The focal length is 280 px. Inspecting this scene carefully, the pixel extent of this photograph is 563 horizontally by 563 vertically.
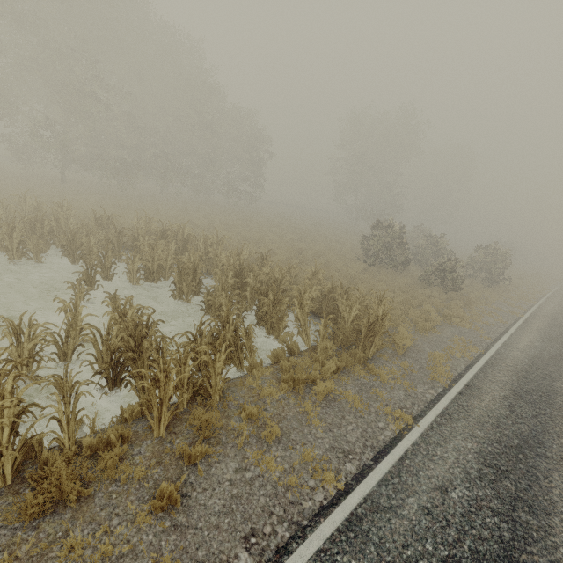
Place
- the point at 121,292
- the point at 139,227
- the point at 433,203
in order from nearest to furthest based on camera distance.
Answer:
1. the point at 121,292
2. the point at 139,227
3. the point at 433,203

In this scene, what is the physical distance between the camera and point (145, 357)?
6.08m

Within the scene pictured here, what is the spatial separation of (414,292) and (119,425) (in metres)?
15.1

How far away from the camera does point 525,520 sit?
15.4 ft

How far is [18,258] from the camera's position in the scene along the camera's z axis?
10.8 m

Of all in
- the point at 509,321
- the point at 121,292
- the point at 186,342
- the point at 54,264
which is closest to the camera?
the point at 186,342

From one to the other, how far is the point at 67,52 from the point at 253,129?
18.7 metres

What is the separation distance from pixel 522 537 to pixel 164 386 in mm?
6157

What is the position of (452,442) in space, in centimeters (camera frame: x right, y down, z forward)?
(369, 348, 607)

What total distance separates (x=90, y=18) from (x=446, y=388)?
31436 mm

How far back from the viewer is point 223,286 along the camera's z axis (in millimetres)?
9859

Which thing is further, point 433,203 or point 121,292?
point 433,203

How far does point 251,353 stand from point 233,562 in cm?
445

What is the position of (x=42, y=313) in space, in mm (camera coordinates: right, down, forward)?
(-7576, 1019, 8930)

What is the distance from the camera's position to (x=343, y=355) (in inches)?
319

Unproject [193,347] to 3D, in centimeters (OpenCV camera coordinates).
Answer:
(-199, 149, 633)

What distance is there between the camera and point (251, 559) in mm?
3652

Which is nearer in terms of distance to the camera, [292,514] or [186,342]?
[292,514]

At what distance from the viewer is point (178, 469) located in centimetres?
455

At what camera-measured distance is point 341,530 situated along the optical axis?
13.3 feet
